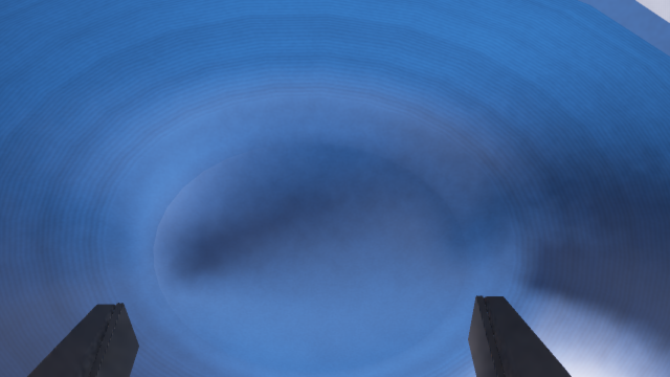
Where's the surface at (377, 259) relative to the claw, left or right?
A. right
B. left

A.

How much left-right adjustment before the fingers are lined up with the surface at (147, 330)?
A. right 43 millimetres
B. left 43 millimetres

B.

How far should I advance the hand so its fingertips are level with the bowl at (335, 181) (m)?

0.015 metres

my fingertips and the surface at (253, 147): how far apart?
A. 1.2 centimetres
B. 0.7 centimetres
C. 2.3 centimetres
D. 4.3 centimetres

D.

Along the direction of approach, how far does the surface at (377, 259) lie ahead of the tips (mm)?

14 millimetres

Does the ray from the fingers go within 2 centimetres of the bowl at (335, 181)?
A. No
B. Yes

A.

